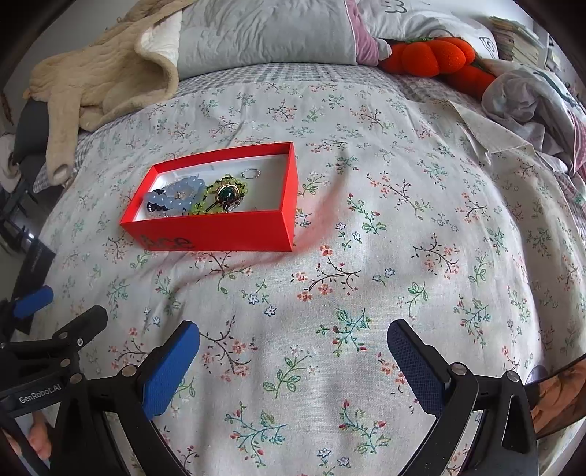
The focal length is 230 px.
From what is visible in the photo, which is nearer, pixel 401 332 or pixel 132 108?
pixel 401 332

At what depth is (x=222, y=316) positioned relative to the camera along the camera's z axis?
0.601ft

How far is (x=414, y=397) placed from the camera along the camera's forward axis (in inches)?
5.28

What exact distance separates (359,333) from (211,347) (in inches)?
4.79

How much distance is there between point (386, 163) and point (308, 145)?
0.11m

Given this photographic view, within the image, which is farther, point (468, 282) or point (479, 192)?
point (479, 192)

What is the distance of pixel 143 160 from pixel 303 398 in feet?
1.50

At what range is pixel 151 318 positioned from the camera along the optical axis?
18.9 cm

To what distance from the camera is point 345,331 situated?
16.9cm

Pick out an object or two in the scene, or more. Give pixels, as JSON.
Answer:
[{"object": "orange pumpkin-shaped plush", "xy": [435, 55]}, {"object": "small silver ring", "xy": [251, 173]}, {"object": "grey quilted pillow", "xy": [264, 33]}]

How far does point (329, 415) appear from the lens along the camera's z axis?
13.6cm

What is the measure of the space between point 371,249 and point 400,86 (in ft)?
1.95

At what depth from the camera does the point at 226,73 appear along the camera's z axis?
482 millimetres

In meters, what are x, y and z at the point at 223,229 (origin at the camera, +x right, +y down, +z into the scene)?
(-0.058, -0.024, 0.180)

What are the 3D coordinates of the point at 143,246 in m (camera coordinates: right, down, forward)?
(-0.175, -0.014, 0.221)

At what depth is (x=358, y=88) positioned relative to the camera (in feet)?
1.12

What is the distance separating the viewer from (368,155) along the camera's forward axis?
0.26 meters

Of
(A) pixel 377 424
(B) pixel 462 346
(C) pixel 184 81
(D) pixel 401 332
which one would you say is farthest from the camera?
(C) pixel 184 81
